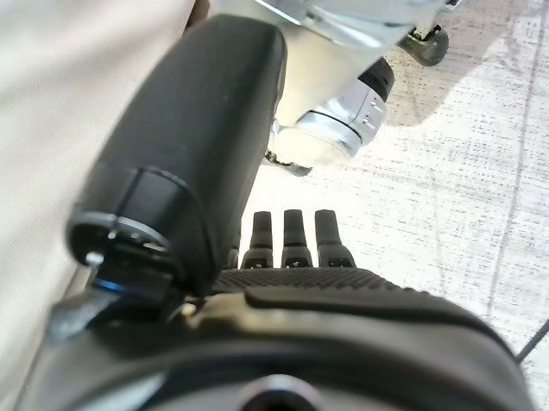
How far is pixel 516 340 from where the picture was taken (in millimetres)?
482

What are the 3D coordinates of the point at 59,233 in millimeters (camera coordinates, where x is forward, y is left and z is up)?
(336, 295, -38)

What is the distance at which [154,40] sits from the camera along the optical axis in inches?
14.61

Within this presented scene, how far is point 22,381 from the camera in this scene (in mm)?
358

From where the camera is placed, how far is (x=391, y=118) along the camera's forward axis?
0.526 meters

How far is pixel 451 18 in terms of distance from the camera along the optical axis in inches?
20.31

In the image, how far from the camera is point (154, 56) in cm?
37.8

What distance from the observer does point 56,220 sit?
0.330 meters

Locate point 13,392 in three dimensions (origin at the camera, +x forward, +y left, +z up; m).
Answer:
(0.352, 0.391, -0.282)

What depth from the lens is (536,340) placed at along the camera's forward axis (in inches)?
18.63

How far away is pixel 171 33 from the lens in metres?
0.390

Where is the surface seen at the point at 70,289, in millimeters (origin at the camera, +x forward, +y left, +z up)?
(381, 316, -131)
